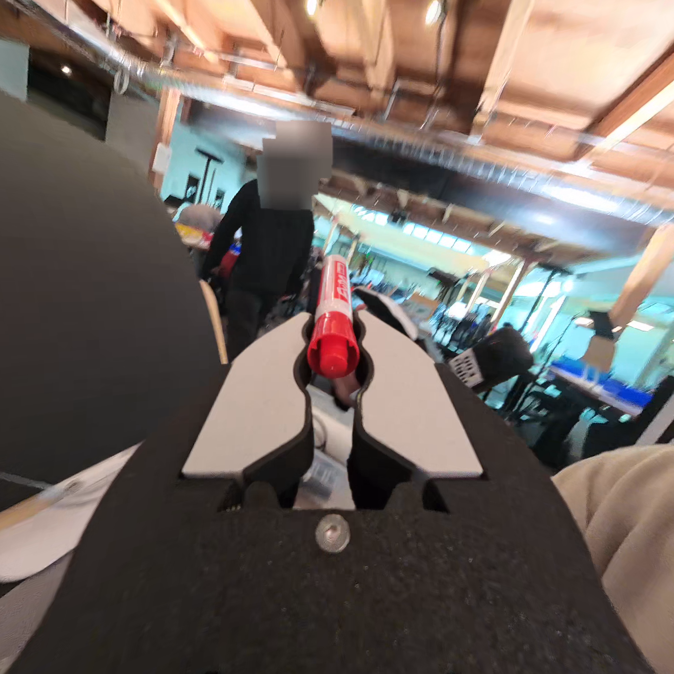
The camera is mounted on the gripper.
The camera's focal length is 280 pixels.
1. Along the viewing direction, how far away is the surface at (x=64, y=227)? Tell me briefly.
The surface at (x=64, y=227) appears at a camera distance of 0.32 m.
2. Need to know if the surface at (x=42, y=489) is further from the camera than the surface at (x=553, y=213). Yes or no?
no
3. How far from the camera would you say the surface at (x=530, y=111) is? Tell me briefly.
The estimated depth of the surface at (x=530, y=111) from the camera is 3.29 m.
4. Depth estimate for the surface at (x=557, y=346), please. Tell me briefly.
Seen from the camera, the surface at (x=557, y=346) lies at a depth of 3.48 m.
